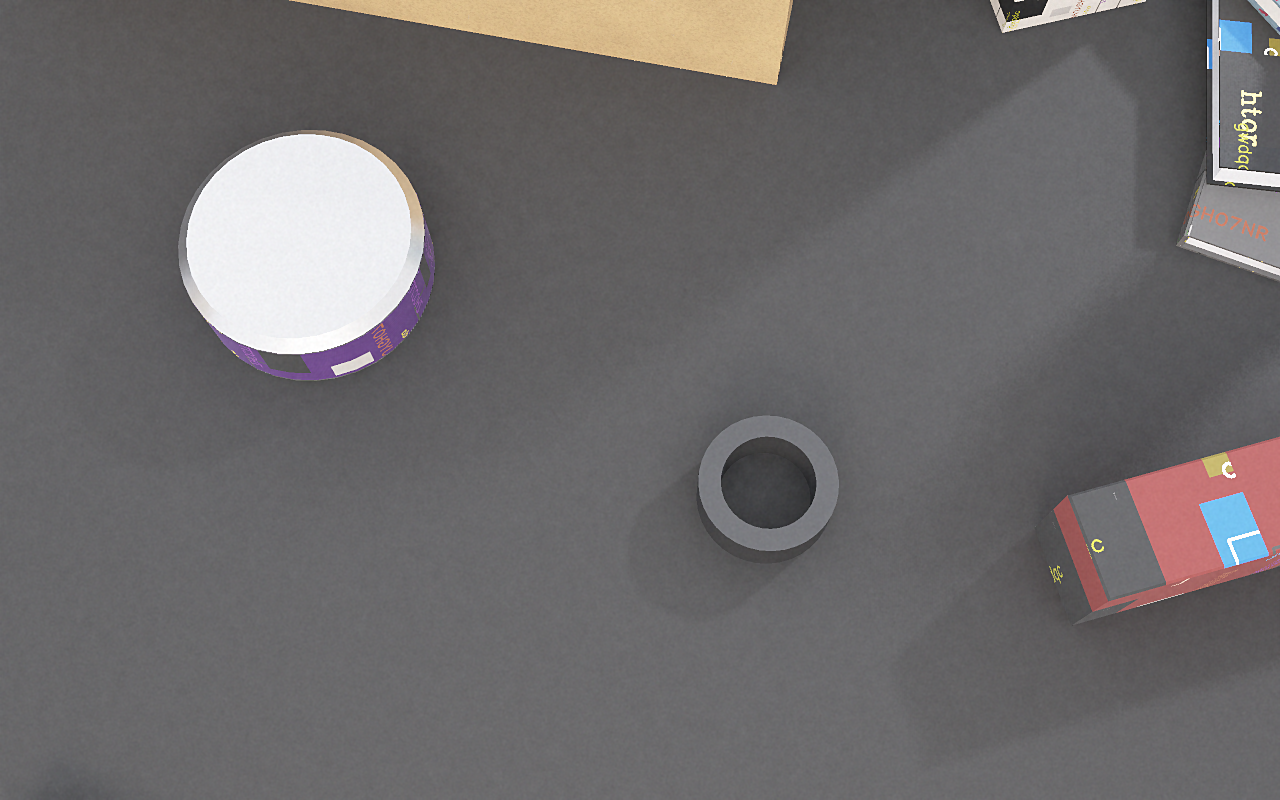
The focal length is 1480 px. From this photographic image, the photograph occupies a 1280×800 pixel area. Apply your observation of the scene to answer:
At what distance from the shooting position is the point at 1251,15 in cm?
54.6

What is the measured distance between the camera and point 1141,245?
1.778 feet

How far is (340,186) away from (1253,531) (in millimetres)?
321

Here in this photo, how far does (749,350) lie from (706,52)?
116 millimetres

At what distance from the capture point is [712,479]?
494mm

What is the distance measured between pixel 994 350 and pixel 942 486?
5.5cm

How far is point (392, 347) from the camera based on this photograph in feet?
1.72

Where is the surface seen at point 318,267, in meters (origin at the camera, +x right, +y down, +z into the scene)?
(-0.109, -0.045, 0.502)

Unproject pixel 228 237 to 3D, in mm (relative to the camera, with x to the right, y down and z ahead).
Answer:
(-141, -56, 506)

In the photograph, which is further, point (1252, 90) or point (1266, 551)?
point (1252, 90)

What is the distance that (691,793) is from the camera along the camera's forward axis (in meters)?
0.48

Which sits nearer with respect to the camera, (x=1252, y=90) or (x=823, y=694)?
(x=823, y=694)

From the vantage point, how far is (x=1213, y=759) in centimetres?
48.2

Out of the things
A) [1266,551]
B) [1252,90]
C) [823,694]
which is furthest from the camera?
[1252,90]

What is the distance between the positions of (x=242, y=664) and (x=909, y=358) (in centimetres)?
25.4

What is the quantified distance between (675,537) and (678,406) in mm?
47

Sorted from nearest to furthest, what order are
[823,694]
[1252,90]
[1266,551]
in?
1. [1266,551]
2. [823,694]
3. [1252,90]

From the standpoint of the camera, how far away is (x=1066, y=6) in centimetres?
56.3

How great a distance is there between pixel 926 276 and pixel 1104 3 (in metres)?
0.13

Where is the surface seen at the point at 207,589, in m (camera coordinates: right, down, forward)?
(-0.147, 0.064, 0.502)

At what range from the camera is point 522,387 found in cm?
52.5

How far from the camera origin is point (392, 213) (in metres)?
0.51
